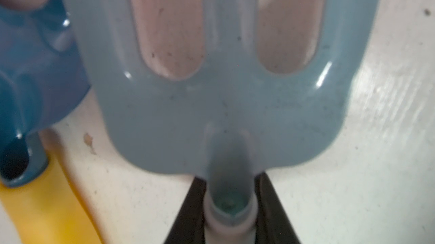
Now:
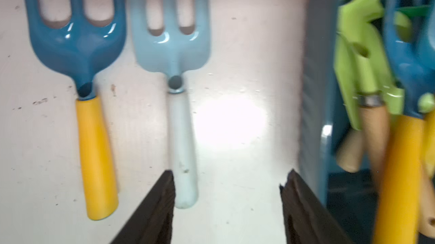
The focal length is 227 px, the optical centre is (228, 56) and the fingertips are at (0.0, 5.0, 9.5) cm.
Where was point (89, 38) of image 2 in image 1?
[4, 34]
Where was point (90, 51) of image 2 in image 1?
[13, 70]
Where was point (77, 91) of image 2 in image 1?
out of view
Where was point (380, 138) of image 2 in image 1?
out of view
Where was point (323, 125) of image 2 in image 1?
out of view
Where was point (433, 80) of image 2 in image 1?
out of view
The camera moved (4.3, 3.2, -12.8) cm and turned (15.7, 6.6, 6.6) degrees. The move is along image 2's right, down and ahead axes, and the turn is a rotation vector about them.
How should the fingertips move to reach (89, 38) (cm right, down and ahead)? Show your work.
Same point in image 1: (4, 34)
Lens distortion: small
Corrected for the turn = (4, 34) rotated by (-15.7, -6.6, -6.6) degrees = (-60, 130)
Disparity in x = -60 - 89 = -149 px
Pixels from centre = -60 - 228 = -288 px
Depth = (focal length × move right - pixels from centre × move ahead) / disparity = (227 × 4.3 - (-288) × (-12.8)) / (-149) = (976.1 - 3686.4) / (-149) = -2710.3 / (-149) = 18.2 cm
Right of the camera = (x - centre x) × depth / focal length = (89 - 228) × 18.2 / 227 = -11.1 cm
Down from the camera = (y - centre y) × depth / focal length = (38 - 56) × 18.2 / 227 = -1.4 cm
From the fingertips = (right, down, depth) - fingertips = (-11.1, -1.4, 18.2) - (0.0, 5.0, 9.5) = (-11.1, -6.4, 8.7) cm
If I closed now, would that point be between the fingertips? no
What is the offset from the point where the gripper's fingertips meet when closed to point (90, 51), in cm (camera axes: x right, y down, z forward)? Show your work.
Same point in image 1: (13, 70)
Lens distortion: small
Corrected for the turn = (13, 70) rotated by (-15.7, -6.6, -6.6) degrees = (-56, 175)
Disparity in x = -56 - 90 = -146 px
Pixels from centre = -56 - 228 = -284 px
Depth = (focal length × move right - pixels from centre × move ahead) / disparity = (227 × 4.3 - (-284) × (-12.8)) / (-146) = (976.1 - 3635.2) / (-146) = -2659.1 / (-146) = 18.2 cm
Right of the camera = (x - centre x) × depth / focal length = (90 - 228) × 18.2 / 227 = -11.1 cm
Down from the camera = (y - centre y) × depth / focal length = (51 - 56) × 18.2 / 227 = -0.4 cm
From the fingertips = (right, down, depth) - fingertips = (-11.1, -0.4, 18.2) - (0.0, 5.0, 9.5) = (-11.1, -5.4, 8.7) cm
If I closed now, would that point be between the fingertips? no
